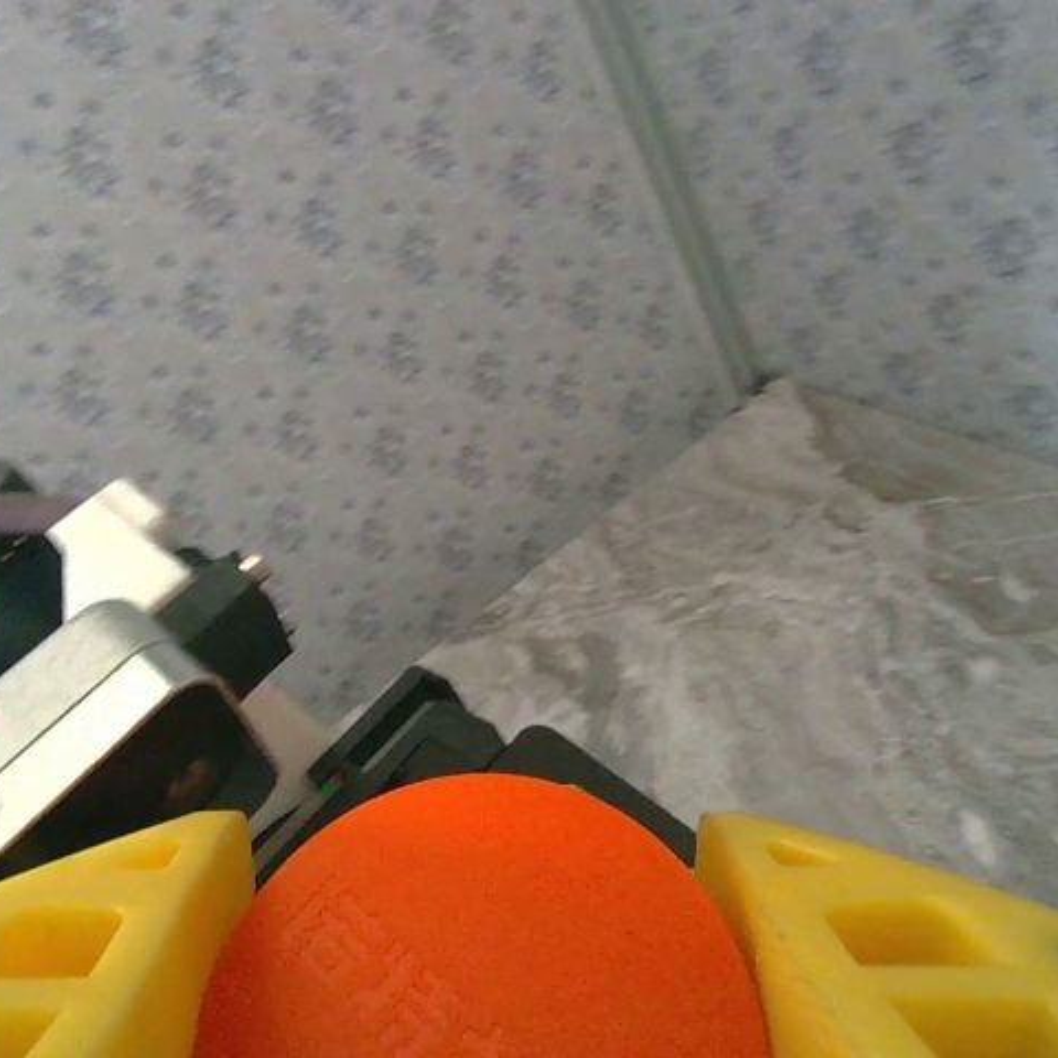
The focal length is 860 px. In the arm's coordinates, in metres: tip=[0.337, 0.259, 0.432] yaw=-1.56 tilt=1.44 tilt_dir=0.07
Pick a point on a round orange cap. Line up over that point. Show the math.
Round orange cap: at (488, 926)
Going straight down, the gripper lands at: (475, 855)
Gap right in the picture ≈ 0.007 m
Gap up in the picture ≈ -0.017 m
Picture right, in the arm's axes = (cos(yaw), sin(yaw)) = (cos(-1.56), sin(-1.56)) = (0.011, -1.000)
Picture up, in the arm's axes = (-sin(yaw), cos(yaw)) = (1.000, 0.011)
Move = gap right · picture right + gap up · picture up = 0.007 · (0.011, -1.000) + (-0.017) · (1.000, 0.011) = (-0.017, -0.007) m
Goal = tip + move = (0.337, 0.259) + (-0.017, -0.007) = (0.320, 0.252) m
Length of the move = √((-0.017)² + (-0.007)²) = 0.018 m
Lined up already (within 0.02 m)? 0.018 < 0.02, so yes
